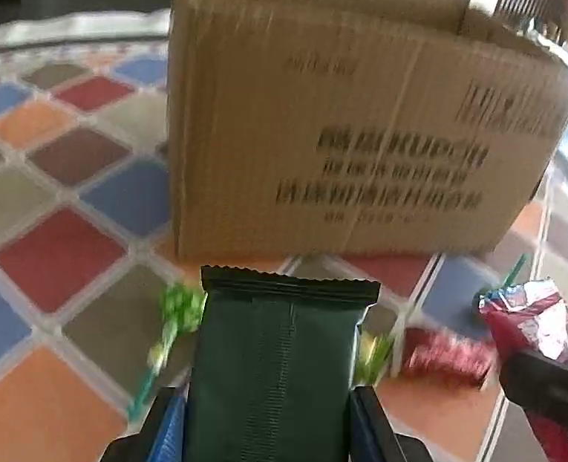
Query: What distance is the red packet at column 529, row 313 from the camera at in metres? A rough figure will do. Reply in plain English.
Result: Looking through the camera, the red packet at column 529, row 313 is about 0.14m away.
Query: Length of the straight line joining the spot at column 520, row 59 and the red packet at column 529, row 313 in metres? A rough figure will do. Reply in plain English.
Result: Taking depth into account, the spot at column 520, row 59 and the red packet at column 529, row 313 are 0.14m apart.
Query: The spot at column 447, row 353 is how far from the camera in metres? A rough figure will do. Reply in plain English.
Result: From the lens, the spot at column 447, row 353 is about 0.23m away.
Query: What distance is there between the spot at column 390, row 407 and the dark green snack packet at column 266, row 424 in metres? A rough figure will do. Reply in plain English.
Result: Measured point to point, the spot at column 390, row 407 and the dark green snack packet at column 266, row 424 are 0.13m apart.
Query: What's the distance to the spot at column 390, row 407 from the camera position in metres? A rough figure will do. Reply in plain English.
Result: The photo places the spot at column 390, row 407 at a depth of 0.22m.
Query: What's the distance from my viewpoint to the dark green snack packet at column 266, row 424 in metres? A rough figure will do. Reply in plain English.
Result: From the lens, the dark green snack packet at column 266, row 424 is about 0.11m away.
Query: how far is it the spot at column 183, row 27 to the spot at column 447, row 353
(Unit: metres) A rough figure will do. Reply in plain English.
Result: From the spot at column 183, row 27 to the spot at column 447, row 353 it is 0.20m.
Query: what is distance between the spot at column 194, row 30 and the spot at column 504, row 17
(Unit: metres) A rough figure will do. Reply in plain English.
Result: In the real scene, the spot at column 194, row 30 and the spot at column 504, row 17 are separated by 2.72m, point to point.
